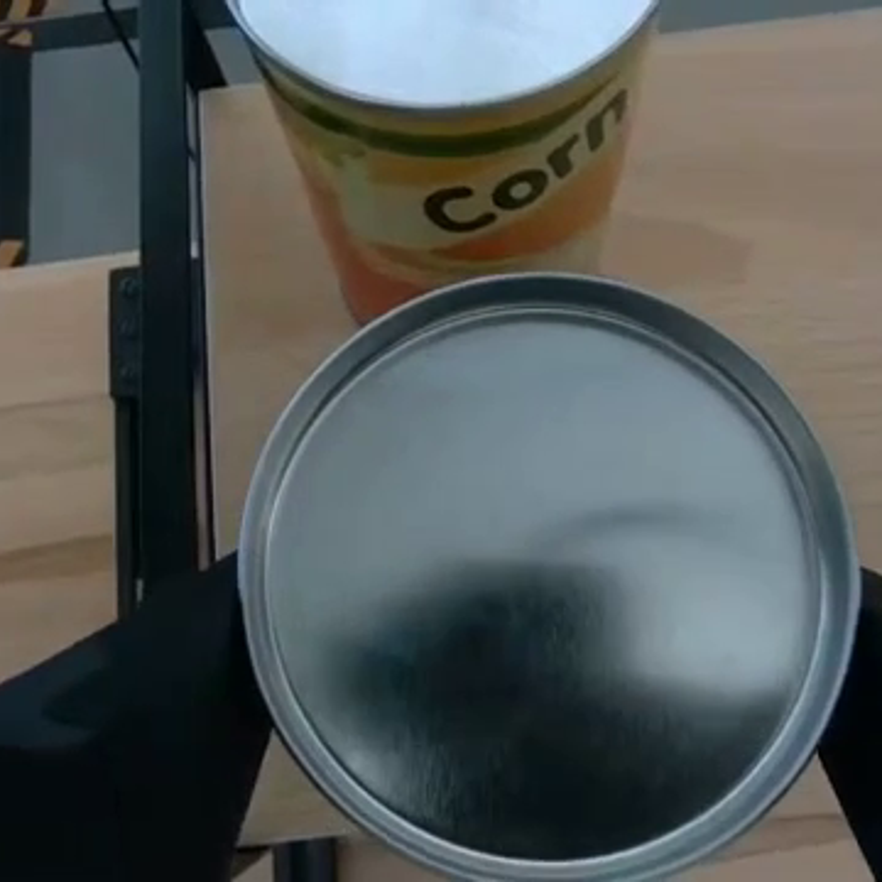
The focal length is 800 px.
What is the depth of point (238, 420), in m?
0.191
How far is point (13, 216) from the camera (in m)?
1.272
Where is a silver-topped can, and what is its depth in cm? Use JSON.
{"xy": [545, 569], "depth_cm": 8.3}
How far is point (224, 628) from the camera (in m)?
0.081
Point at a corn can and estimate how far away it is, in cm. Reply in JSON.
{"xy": [444, 123], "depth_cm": 10.2}
